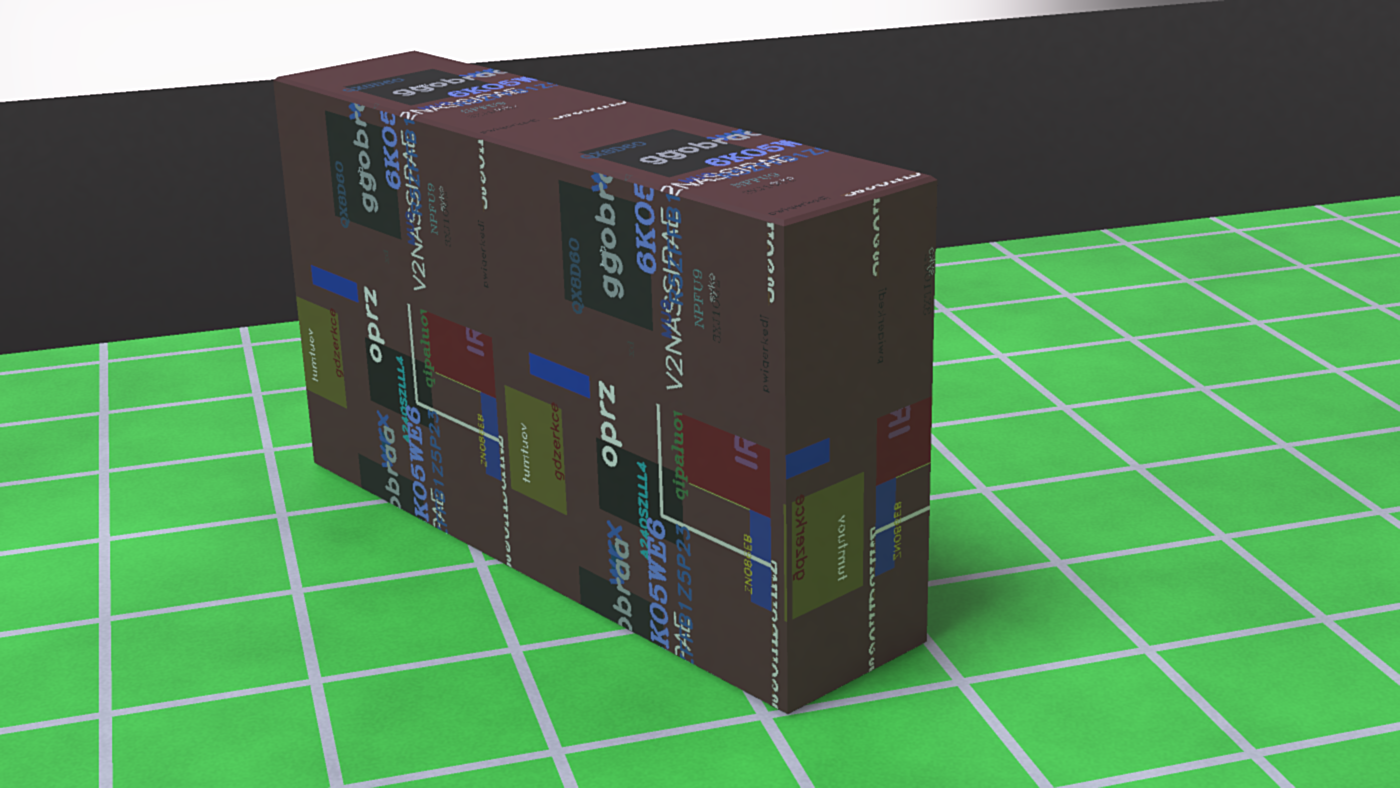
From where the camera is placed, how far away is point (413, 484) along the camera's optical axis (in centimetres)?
44.7

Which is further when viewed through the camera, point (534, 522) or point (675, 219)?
point (534, 522)

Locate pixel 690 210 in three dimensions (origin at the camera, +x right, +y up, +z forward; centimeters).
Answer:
(-0.2, 3.3, 34.7)

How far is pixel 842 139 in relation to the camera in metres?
3.967

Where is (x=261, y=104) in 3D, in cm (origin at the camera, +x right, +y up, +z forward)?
(-98.5, 65.0, 437.5)

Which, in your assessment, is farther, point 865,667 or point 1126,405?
point 1126,405

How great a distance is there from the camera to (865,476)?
0.363 m

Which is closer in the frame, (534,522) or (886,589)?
(886,589)

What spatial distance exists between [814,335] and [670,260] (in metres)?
0.032

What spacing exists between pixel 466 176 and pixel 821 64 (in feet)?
14.108

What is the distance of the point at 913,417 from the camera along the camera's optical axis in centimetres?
36.8

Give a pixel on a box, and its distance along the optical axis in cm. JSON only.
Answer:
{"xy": [625, 356], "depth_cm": 37.3}

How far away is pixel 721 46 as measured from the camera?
4.836 m

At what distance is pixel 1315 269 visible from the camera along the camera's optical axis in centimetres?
60.1

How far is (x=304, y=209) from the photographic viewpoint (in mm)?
450

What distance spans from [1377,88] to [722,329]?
423.8cm

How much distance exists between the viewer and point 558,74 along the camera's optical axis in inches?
180.59

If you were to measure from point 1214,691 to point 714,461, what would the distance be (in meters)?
0.106
